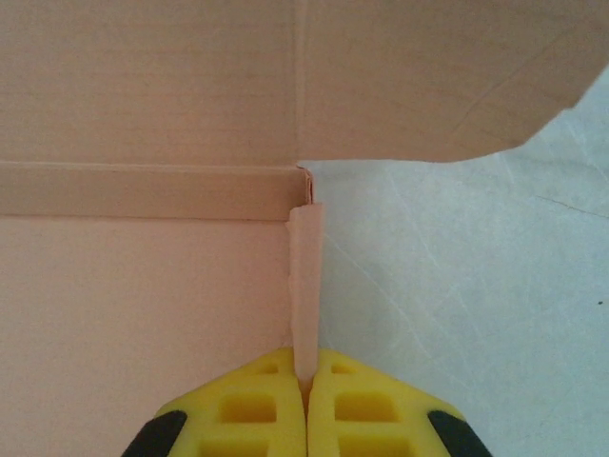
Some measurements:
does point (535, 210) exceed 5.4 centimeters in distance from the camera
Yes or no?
Yes.
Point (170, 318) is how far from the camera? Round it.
12 centimeters.
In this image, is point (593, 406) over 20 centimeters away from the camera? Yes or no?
No.
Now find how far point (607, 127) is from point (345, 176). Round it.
8 centimeters.
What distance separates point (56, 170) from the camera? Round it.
10 centimeters.
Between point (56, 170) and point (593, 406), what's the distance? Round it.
18 centimeters.
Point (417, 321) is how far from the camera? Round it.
12 centimeters.
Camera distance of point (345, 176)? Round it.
12 centimeters.
